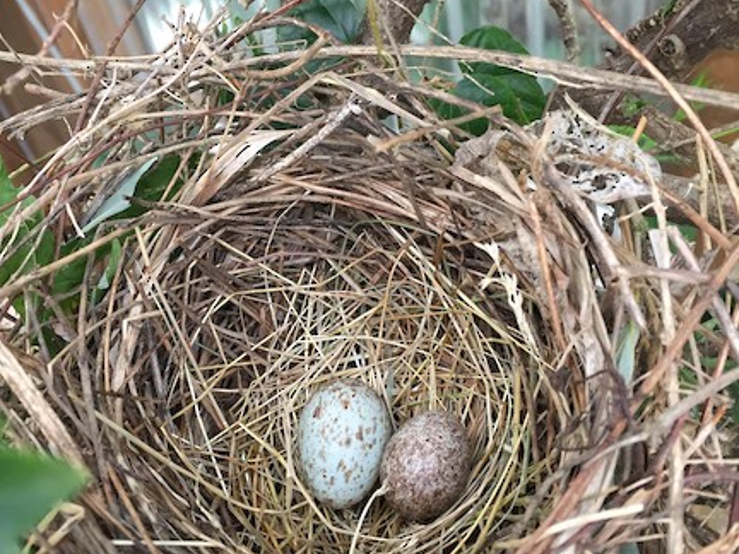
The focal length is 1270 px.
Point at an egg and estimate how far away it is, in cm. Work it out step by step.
Location: (342, 442)
Opposite edges: (334, 506), (351, 382)
Span in pixels = sqrt((351 - 334)**2 + (506 - 382)**2) = 125 px
Physical span ~ 2.5 cm
Distance = focal length * physical span / span in pixels = 1270 * 2.5 / 125 = 25.4 cm
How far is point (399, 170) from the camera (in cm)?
24.5
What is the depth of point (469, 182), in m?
0.238
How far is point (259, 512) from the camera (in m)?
0.246
